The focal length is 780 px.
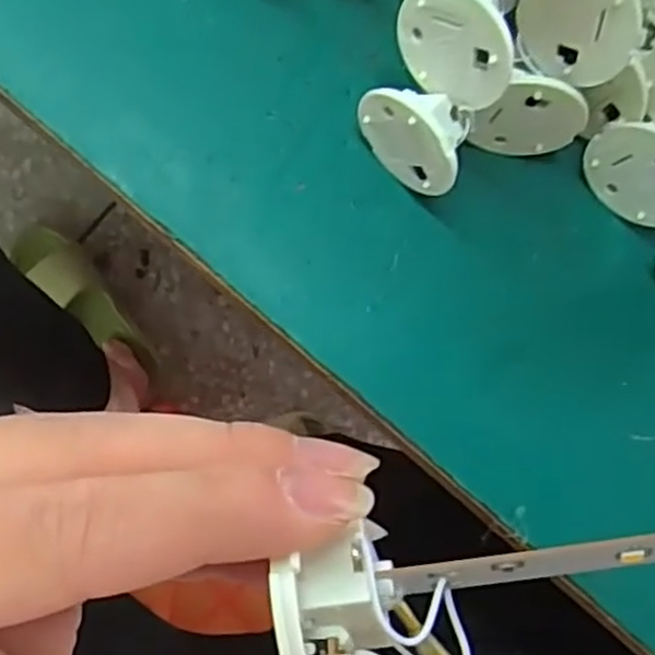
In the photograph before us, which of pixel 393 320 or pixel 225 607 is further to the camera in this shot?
pixel 225 607

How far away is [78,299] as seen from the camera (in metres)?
0.947

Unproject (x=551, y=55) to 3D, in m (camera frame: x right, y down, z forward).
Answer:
(0.068, -0.083, 0.261)

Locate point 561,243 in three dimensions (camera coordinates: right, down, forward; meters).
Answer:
(0.080, -0.028, 0.290)

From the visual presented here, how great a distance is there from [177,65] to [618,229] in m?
0.162

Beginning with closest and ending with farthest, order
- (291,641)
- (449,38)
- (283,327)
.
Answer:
(291,641) < (449,38) < (283,327)

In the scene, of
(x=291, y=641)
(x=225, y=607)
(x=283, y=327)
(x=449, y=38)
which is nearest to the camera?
(x=291, y=641)

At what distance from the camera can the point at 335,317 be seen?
0.271 metres

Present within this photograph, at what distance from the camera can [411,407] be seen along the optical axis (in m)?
0.271

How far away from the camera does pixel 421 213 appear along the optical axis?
10.96 inches

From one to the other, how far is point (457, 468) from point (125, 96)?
0.169 m

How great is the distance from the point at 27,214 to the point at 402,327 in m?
0.839

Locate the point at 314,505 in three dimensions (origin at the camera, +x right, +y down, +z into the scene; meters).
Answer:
(-0.002, 0.027, 0.118)

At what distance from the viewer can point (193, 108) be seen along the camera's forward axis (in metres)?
0.270

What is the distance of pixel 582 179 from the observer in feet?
0.955

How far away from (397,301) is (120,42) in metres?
0.129

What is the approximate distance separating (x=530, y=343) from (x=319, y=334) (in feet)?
0.241

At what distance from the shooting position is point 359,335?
0.272 meters

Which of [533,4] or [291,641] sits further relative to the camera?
[533,4]

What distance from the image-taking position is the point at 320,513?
4.63 inches

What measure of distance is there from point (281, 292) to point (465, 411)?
0.074m

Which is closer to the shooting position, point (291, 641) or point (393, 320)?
point (291, 641)

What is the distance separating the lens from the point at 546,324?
285mm
